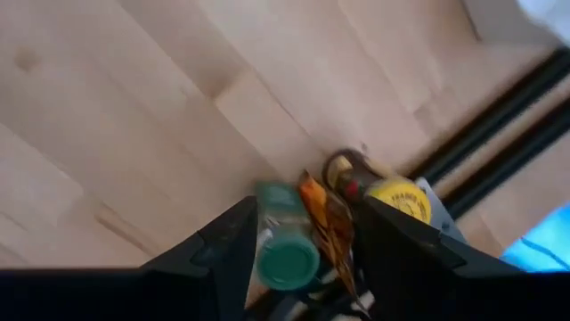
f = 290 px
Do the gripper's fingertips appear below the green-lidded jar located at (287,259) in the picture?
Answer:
No
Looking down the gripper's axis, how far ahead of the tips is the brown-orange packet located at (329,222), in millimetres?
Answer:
98 millimetres
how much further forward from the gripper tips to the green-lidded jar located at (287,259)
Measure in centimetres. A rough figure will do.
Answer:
7 centimetres
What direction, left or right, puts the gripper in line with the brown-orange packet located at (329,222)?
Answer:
Right
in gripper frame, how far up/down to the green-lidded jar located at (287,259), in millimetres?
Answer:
Down: 77 millimetres
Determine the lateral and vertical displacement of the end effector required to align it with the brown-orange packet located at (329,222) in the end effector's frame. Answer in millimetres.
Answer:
Right: 24 millimetres / down: 67 millimetres
